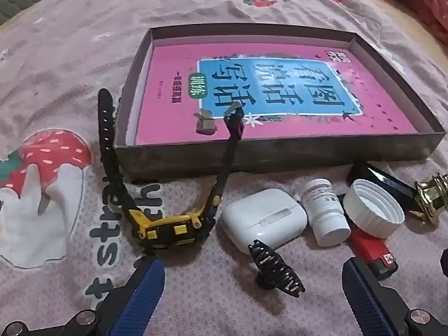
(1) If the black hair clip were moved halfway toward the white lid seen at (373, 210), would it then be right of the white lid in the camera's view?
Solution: no
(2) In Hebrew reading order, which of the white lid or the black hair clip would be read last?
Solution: the black hair clip
